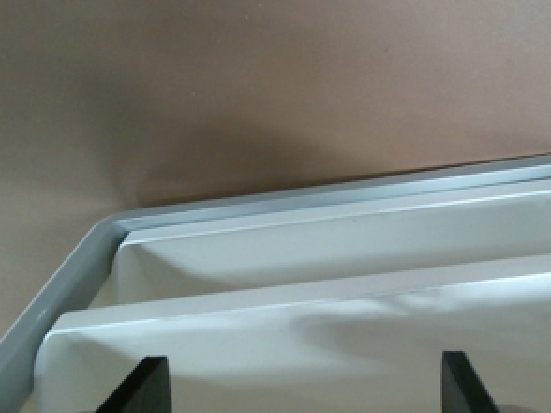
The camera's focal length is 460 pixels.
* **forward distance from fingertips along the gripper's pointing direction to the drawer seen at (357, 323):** 25 mm
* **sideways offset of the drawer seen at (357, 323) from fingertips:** right by 19 mm
